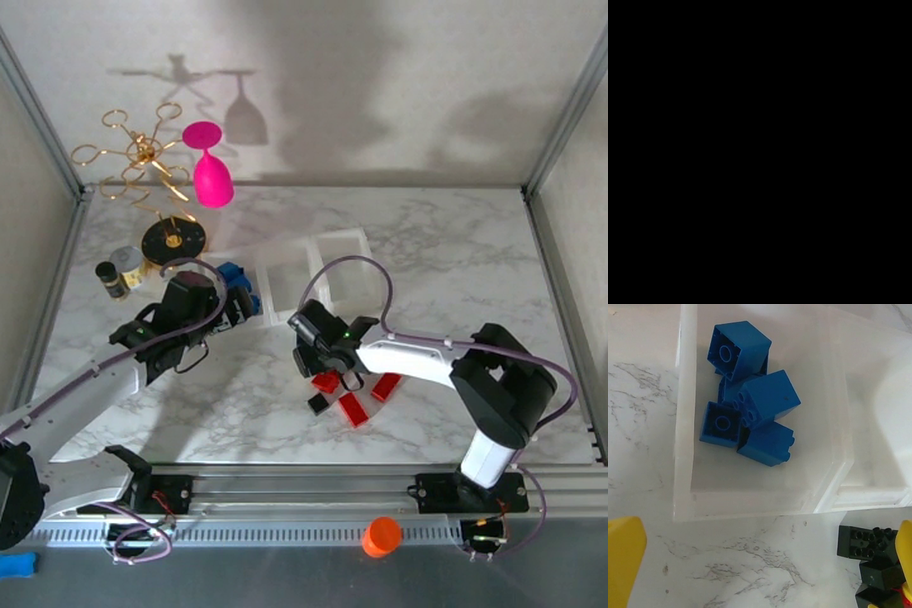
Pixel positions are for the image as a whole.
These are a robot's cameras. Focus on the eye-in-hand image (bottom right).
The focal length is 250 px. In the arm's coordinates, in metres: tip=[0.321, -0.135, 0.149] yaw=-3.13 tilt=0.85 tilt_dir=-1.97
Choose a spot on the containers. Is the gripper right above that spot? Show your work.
Containers: pixel (757, 504)
Going straight down, the gripper lands at: (703, 521)
Offset right in the image ≈ 0.033 m
Offset up in the image ≈ 0.015 m
Image right, in the arm's axes = (cos(yaw), sin(yaw)) = (cos(-3.13), sin(-3.13)) = (-1.000, -0.012)
Image up, in the arm's axes = (-sin(yaw), cos(yaw)) = (0.012, -1.000)
Move = offset right × image right + offset up × image up = 0.033 × (-1.000, -0.012) + 0.015 × (0.012, -1.000) = (-0.033, -0.015) m
Target = tip + move = (0.321, -0.135) + (-0.033, -0.015) = (0.288, -0.150) m
Distance to move = √((-0.033)² + (-0.015)²) = 0.036 m
Lined up (within 0.02 m)? 0.036 ≥ 0.02, so no
